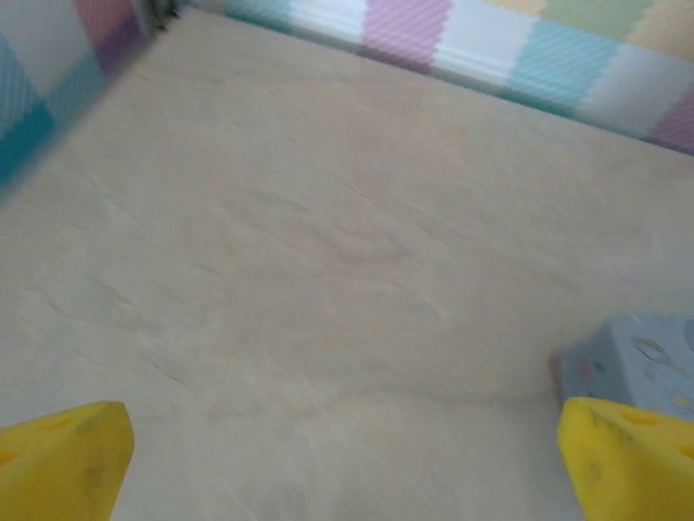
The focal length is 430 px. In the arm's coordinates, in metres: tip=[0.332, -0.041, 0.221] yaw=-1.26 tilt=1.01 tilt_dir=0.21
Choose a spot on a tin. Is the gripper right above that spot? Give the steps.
Tin: at (635, 354)
Going straight down, the gripper lands at: (293, 487)
Offset right in the image ≈ 0.198 m
Offset up in the image ≈ 0.066 m
Image right, in the arm's axes = (cos(yaw), sin(yaw)) = (cos(-1.26), sin(-1.26)) = (0.306, -0.952)
Image up, in the arm's axes = (-sin(yaw), cos(yaw)) = (0.952, 0.306)
Move = offset right × image right + offset up × image up = 0.198 × (0.306, -0.952) + 0.066 × (0.952, 0.306) = (0.123, -0.168) m
Goal = tip + move = (0.332, -0.041) + (0.123, -0.168) = (0.455, -0.209) m
Length of the move = √(0.123² + (-0.168)²) = 0.208 m
Lined up (within 0.02 m)? 0.208 ≥ 0.02, so no
